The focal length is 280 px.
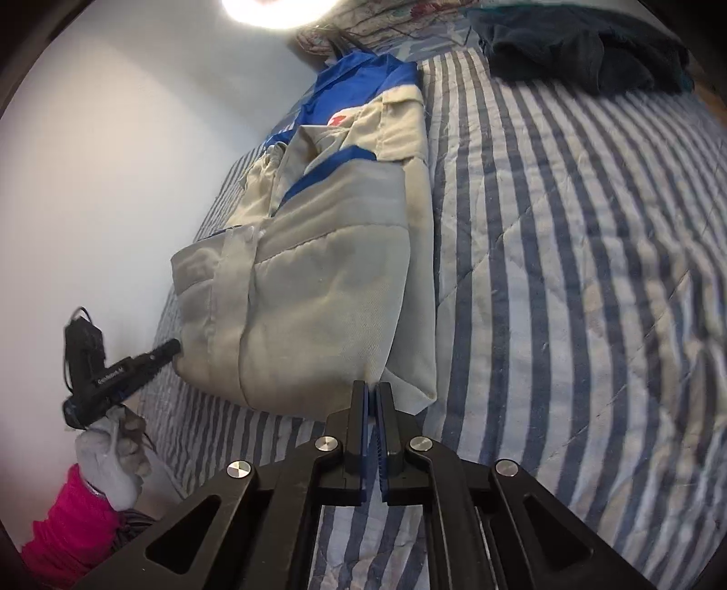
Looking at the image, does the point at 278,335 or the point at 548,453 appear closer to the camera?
the point at 548,453

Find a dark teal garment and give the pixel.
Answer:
(581, 41)

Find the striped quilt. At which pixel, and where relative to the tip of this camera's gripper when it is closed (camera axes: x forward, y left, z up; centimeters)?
(567, 250), offset (-0.1, -11.8, 7.4)

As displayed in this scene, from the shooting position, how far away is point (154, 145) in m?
0.44

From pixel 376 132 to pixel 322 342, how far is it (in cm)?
23.5

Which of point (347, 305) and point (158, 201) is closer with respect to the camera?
point (347, 305)

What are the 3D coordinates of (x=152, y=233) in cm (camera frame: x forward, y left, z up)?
(48.5, 48.2, 18.4)

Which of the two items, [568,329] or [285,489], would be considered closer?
[285,489]

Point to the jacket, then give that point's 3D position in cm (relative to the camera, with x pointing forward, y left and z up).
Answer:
(317, 295), at (16.5, 2.7, 1.1)

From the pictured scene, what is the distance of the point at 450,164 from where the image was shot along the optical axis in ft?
0.66

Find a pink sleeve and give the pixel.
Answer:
(63, 535)

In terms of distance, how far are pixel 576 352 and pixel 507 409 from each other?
4.6cm

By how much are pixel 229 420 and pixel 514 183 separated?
12.43 inches

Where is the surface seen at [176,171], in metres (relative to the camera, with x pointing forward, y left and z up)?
(0.510, 0.461, 0.353)

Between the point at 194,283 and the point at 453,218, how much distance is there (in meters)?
0.24

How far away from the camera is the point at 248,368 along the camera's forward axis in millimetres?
174

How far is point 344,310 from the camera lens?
0.15m

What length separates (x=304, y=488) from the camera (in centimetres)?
6.1

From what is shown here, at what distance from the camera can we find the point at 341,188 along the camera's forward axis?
168 mm

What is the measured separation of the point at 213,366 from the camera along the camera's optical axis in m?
0.20

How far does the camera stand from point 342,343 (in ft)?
0.47
